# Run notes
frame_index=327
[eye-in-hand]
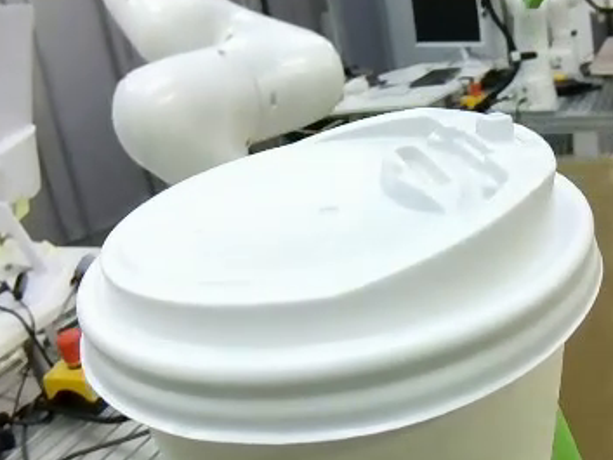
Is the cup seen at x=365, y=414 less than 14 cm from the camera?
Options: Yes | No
Yes
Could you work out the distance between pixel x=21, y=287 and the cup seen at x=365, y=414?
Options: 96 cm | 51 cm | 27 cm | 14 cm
96 cm
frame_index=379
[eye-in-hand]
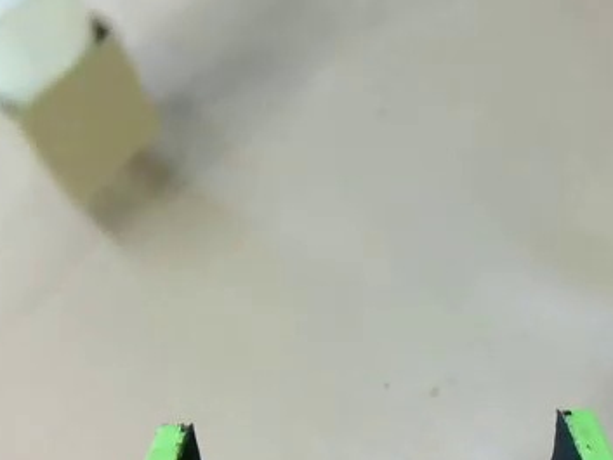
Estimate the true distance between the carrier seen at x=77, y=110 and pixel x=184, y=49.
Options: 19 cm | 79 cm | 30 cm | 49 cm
19 cm
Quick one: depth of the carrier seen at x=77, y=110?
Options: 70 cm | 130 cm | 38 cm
38 cm
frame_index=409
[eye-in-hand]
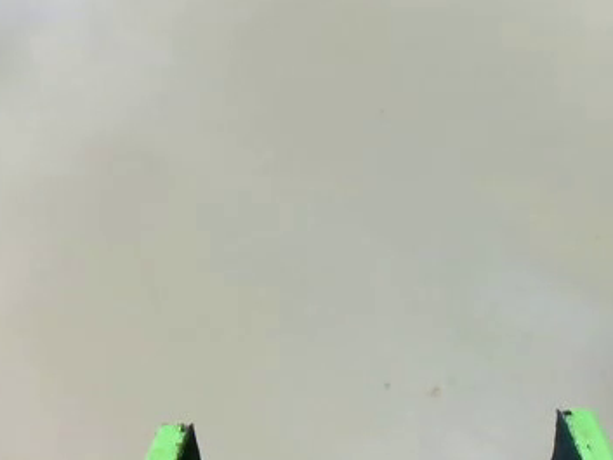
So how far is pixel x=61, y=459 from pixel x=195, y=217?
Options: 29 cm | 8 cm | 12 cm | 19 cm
19 cm
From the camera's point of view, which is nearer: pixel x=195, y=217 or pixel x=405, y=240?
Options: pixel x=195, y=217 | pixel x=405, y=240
pixel x=405, y=240
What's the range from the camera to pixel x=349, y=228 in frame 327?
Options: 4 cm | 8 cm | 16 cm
8 cm
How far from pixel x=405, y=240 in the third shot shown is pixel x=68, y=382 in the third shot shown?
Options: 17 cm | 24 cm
24 cm
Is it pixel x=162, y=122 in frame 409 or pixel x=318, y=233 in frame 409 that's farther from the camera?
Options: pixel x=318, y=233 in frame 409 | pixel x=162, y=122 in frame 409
pixel x=162, y=122 in frame 409
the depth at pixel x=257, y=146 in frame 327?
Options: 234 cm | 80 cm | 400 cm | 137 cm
80 cm
